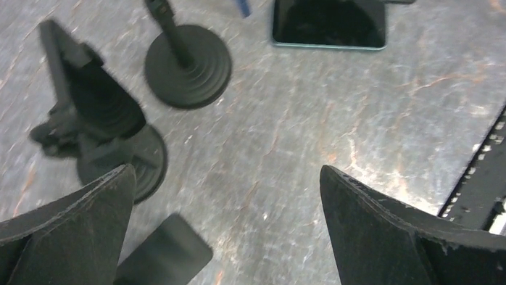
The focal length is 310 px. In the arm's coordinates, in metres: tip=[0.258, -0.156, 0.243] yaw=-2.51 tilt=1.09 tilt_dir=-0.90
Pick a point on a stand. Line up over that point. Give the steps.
Stand: at (96, 131)
Spot straight below the gripper: (246, 188)
Error right in the image ~ -0.076 m
Error up in the image ~ 0.026 m
Image right, in the arm's axes = (cos(yaw), sin(yaw)) = (cos(-2.51), sin(-2.51)) = (-0.807, -0.590)
Image up, in the arm's axes = (-sin(yaw), cos(yaw)) = (0.590, -0.807)
Move = error right * image right + error up * image up = -0.076 * (-0.807, -0.590) + 0.026 * (0.590, -0.807) = (0.077, 0.024) m
Goal = tip + move = (0.258, -0.156) + (0.077, 0.024) = (0.335, -0.132) m
Length of the move = sqrt(0.077**2 + 0.024**2) = 0.081 m
Lined up before moving (within 0.02 m)? 0.081 >= 0.02, so no
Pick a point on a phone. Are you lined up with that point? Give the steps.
Phone: at (316, 22)
Spot straight below the gripper: (246, 188)
Error right in the image ~ 0.094 m
Error up in the image ~ 0.209 m
Image right, in the arm's axes = (cos(yaw), sin(yaw)) = (cos(-2.51), sin(-2.51)) = (-0.807, -0.590)
Image up, in the arm's axes = (-sin(yaw), cos(yaw)) = (0.590, -0.807)
Move = error right * image right + error up * image up = 0.094 * (-0.807, -0.590) + 0.209 * (0.590, -0.807) = (0.047, -0.224) m
Goal = tip + move = (0.258, -0.156) + (0.047, -0.224) = (0.305, -0.380) m
Length of the move = sqrt(0.047**2 + (-0.224)**2) = 0.229 m
Lined up (within 0.02 m)? 0.229 >= 0.02, so no
